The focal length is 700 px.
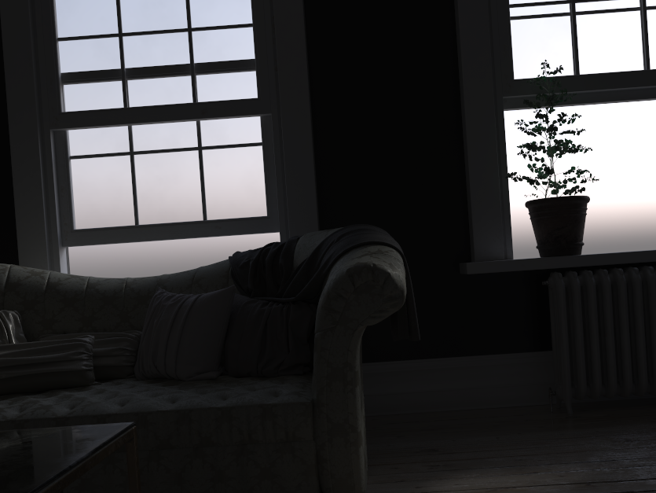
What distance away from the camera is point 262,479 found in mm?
2661

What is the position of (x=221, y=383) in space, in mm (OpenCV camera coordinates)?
(-475, 609, 3094)

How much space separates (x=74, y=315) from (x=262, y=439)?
153cm

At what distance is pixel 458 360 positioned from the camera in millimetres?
4304

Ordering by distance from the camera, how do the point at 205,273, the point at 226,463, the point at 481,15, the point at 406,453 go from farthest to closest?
1. the point at 481,15
2. the point at 205,273
3. the point at 406,453
4. the point at 226,463

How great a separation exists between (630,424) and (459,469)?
116cm

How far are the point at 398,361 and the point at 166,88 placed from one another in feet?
7.26

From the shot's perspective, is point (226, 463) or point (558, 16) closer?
point (226, 463)

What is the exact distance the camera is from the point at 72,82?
4395mm

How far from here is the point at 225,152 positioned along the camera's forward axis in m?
4.39

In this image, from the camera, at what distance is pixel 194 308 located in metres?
3.35

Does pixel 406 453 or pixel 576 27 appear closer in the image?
pixel 406 453

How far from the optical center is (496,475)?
9.58ft

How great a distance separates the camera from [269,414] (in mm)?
2695

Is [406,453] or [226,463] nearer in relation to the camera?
[226,463]

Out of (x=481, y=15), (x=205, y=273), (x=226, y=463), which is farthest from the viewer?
(x=481, y=15)

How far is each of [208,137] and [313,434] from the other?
231cm

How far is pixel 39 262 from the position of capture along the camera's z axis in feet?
14.2

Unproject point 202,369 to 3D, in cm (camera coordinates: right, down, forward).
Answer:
(-59, 57, 326)

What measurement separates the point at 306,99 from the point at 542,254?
169 cm

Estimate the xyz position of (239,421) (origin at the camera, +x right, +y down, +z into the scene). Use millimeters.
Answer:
(-345, 682, 2697)

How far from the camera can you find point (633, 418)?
3.71 m

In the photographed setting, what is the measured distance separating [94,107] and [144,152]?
40cm
